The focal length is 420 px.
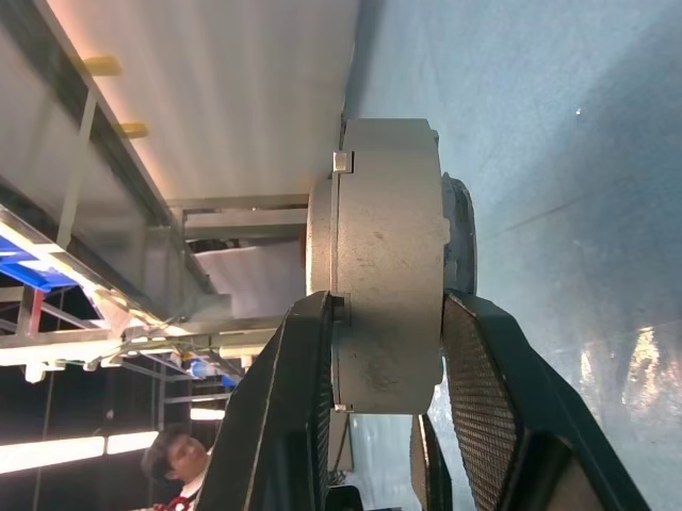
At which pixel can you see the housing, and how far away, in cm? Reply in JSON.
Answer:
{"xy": [389, 267], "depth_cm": 9.5}

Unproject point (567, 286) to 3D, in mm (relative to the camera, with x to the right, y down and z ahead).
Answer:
(103, 14, 188)

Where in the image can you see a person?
(176, 463)

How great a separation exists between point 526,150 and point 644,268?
0.087m

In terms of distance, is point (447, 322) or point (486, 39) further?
point (486, 39)

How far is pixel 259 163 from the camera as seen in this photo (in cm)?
93.1

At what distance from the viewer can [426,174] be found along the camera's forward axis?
0.331 ft

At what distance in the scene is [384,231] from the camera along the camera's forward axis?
96mm

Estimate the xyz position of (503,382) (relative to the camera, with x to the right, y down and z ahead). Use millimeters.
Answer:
(26, 20, 65)

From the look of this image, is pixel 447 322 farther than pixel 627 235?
No

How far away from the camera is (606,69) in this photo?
0.158 meters

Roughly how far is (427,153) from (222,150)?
2.756ft

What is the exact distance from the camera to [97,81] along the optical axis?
0.660m

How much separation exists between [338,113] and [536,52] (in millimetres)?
633

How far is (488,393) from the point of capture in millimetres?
69

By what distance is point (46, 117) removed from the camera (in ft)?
1.756

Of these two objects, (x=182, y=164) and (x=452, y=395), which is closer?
(x=452, y=395)

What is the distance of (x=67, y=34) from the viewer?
0.566 metres

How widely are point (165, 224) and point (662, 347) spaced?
3.497 feet
